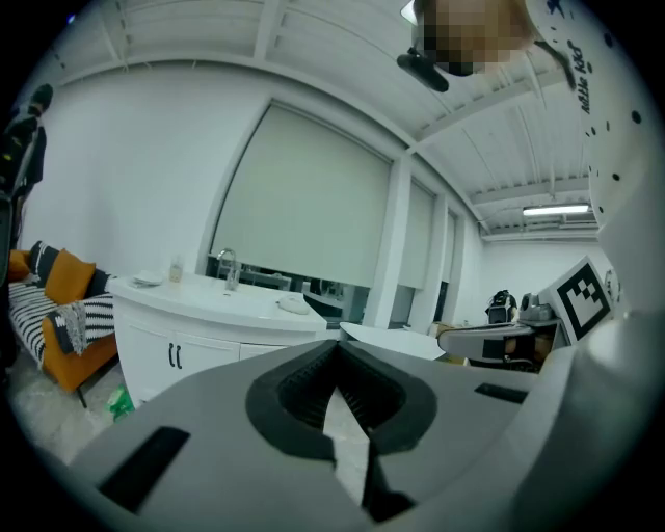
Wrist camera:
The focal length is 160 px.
Query: How far does the camera sit from the white vanity cabinet seen at (207,322)?
Result: Maybe 50 centimeters.
Query: Where along the depth axis is the spot at pixel (419,238), counting from the camera?
Result: It's 227 centimeters away.
Query: Does the camera see the spot at pixel (444,314) at a greater distance than the spot at pixel (306,195)? Write 1 for yes and 0 for no.
Result: 1
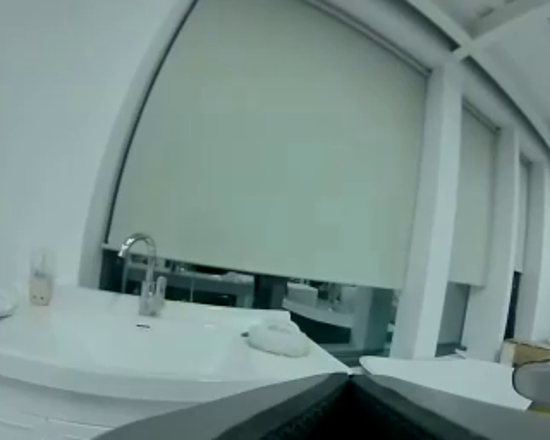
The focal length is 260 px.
Query: How far does the camera sit from the chrome faucet seen at (150,301)?
Result: Maybe 79 centimeters.
Query: Where along the depth axis is the spot at pixel (341,52), counting from the camera?
Result: It's 146 centimeters away.
Query: Does the camera see the spot at pixel (234,116) at a greater distance than the spot at pixel (181,325)? Write 1 for yes and 0 for no.
Result: 1
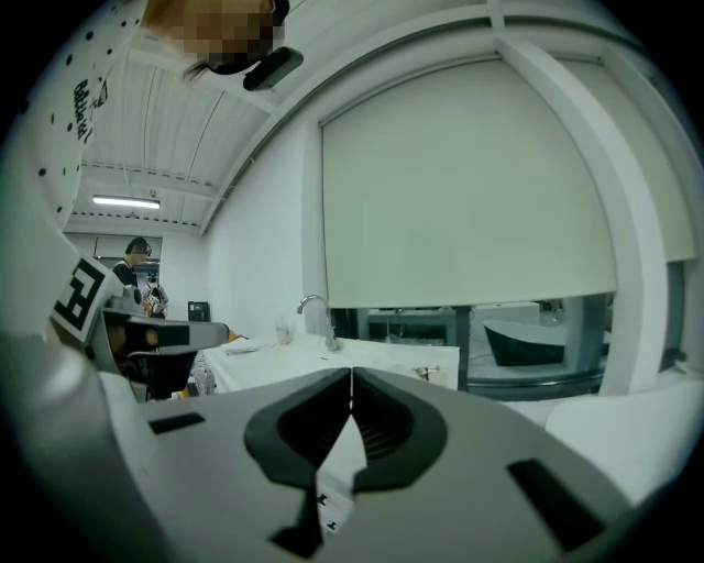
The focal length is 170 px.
Query: How far does the camera sit from the small metal fitting seen at (426,374)?
Result: Maybe 41 centimeters.
Query: Where along the depth axis is the large roller blind seen at (463,186), counting from the camera?
Result: It's 65 centimeters away.
Query: Does the camera see the spot at pixel (244,228) at a greater distance than the spot at pixel (362,249)? Write 1 for yes and 0 for no.
Result: 1
